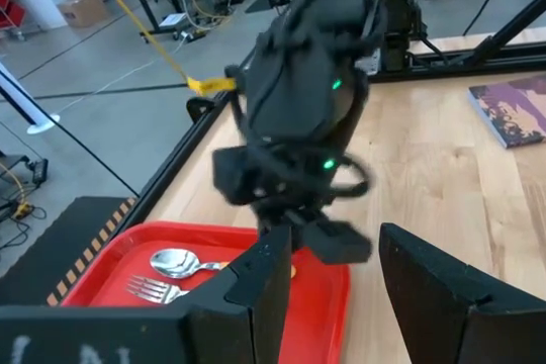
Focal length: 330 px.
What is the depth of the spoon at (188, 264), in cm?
44.9
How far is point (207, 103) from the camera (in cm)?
73.1
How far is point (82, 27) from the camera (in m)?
5.685
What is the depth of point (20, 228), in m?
2.315
